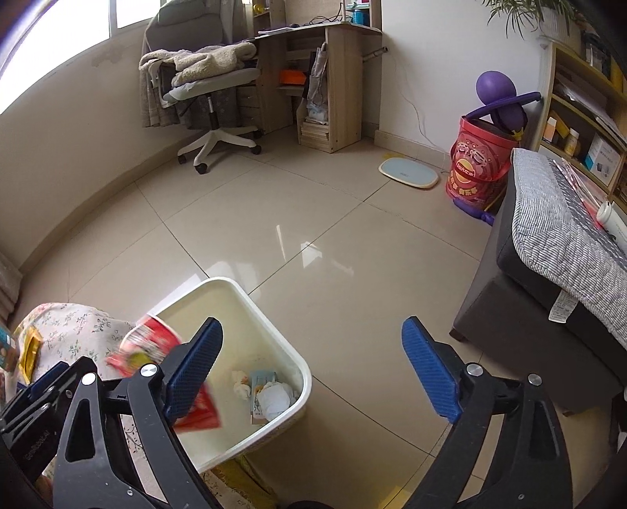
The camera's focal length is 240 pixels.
<question>In this picture, how far from the camera is the spot at pixel (120, 264)?
(1) 48.1 cm
(2) 72.6 cm</question>
<answer>2</answer>
<question>In this picture, how far from the camera is the spot at pixel (395, 121)?
(1) 53.9 cm
(2) 220.4 cm
(3) 109.0 cm
(4) 445.4 cm</question>
<answer>3</answer>
<question>In this picture, how far from the camera is the spot at pixel (166, 115)?
(1) 220.9 cm
(2) 108.8 cm</question>
<answer>2</answer>
